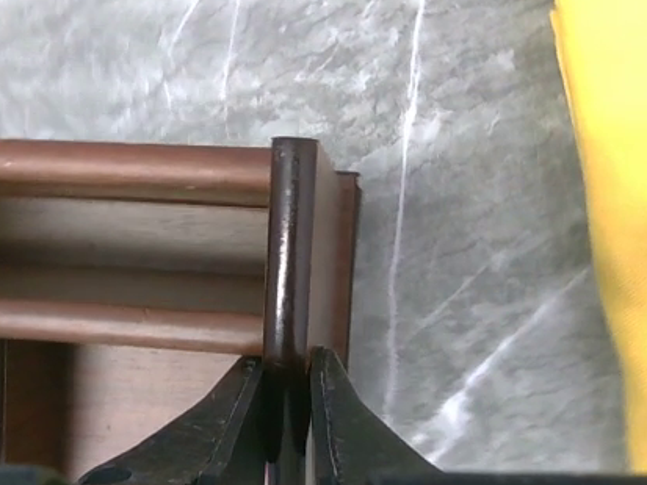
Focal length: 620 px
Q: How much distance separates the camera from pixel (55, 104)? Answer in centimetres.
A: 26.5
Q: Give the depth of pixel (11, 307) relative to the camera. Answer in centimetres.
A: 14.0
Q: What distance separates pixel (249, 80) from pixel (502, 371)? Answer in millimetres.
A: 159
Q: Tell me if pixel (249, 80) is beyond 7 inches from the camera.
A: yes
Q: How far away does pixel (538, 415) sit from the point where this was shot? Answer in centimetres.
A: 25.2
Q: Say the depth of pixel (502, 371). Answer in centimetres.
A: 25.3
